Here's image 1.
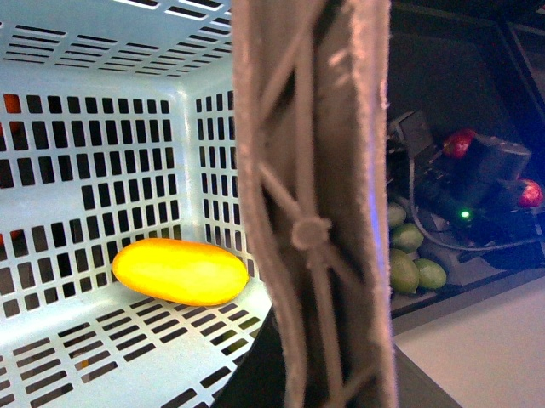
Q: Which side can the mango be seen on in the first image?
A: left
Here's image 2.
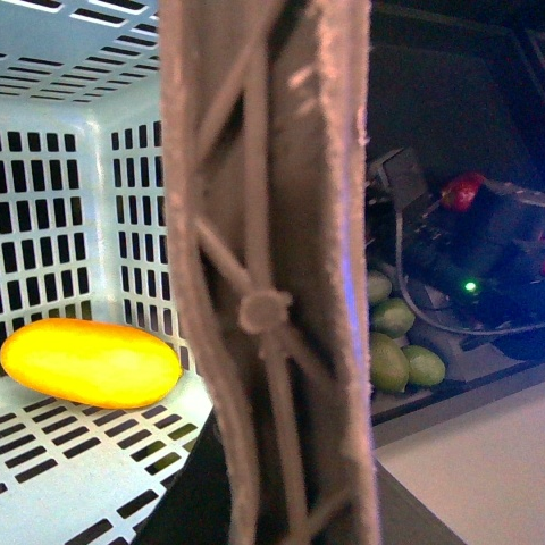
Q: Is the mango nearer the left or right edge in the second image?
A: left
